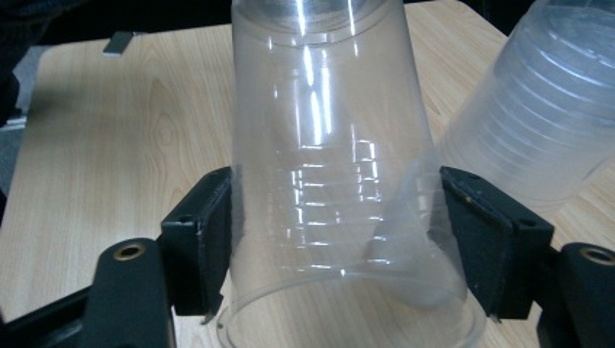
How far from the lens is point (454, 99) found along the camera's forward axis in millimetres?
361

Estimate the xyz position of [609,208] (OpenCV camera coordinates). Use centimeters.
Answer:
(27.4, 3.1, 28.4)

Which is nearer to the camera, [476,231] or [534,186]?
[476,231]

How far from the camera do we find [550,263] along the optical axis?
0.181 ft

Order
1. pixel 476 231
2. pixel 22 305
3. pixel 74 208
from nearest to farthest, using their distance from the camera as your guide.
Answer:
pixel 476 231 → pixel 22 305 → pixel 74 208

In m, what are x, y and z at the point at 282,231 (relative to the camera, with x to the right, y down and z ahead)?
(-0.006, 0.013, 0.070)

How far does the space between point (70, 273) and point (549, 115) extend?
0.926 ft

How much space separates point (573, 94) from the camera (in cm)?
9.1

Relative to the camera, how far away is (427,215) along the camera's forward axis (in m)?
0.073

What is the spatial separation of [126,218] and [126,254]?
221mm

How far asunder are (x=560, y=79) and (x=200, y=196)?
0.341 feet

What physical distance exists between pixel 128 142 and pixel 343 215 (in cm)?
28.1

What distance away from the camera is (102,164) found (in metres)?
0.274

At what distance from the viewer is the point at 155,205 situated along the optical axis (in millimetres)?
254

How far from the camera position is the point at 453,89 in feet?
1.221

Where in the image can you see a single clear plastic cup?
(341,180)

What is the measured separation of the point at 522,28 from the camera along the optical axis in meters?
0.101

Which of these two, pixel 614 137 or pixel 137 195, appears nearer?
pixel 614 137
